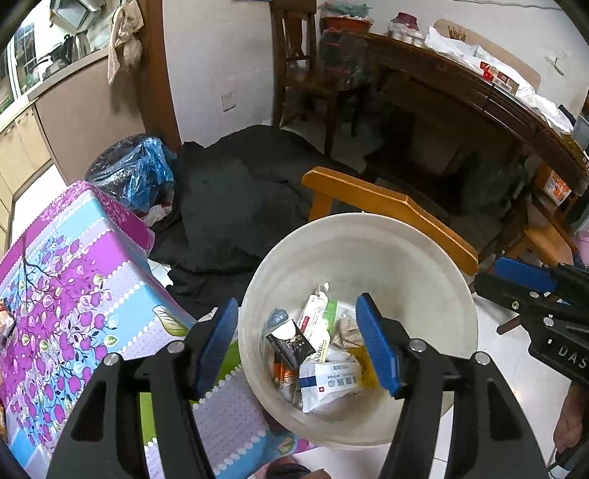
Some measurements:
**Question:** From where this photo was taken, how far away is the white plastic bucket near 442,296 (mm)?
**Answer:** 248 mm.

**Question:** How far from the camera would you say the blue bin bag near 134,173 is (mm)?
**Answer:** 682 mm.

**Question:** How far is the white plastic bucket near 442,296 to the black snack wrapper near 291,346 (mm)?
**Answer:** 214 mm.

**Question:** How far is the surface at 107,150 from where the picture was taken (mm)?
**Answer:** 790 mm.

